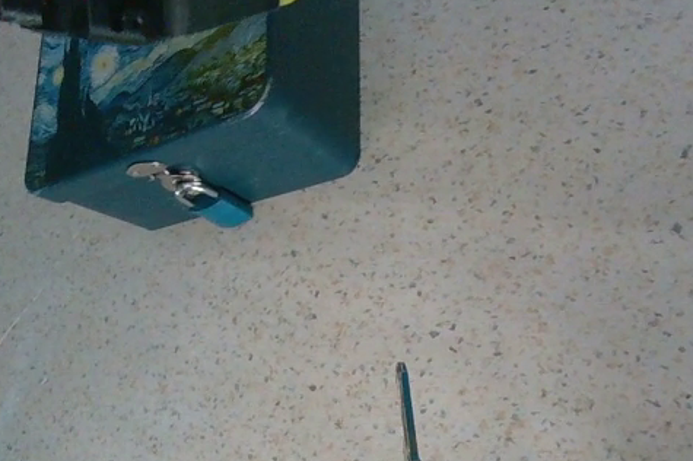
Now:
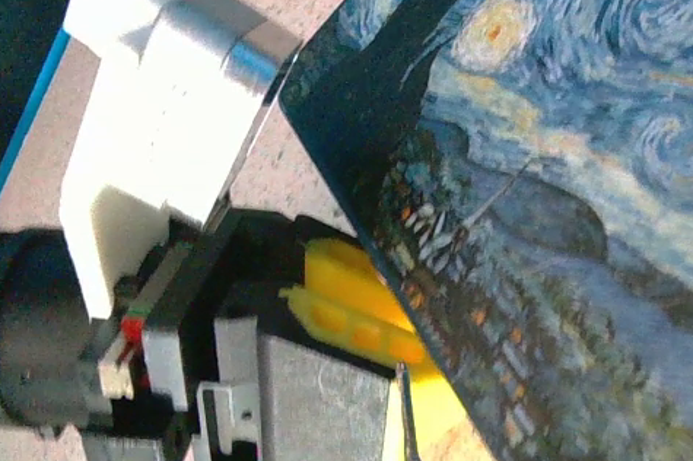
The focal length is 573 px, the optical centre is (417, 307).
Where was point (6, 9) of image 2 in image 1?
out of view
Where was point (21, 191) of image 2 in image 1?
out of view
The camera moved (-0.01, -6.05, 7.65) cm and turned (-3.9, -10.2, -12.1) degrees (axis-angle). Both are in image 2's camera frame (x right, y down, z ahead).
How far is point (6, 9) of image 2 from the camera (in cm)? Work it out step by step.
Match in image 1: out of view, so can't triangulate
Estimated depth ≈ 57.4 cm
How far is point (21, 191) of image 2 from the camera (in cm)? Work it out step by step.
Match in image 1: out of view, so can't triangulate
Estimated depth ≈ 53.1 cm
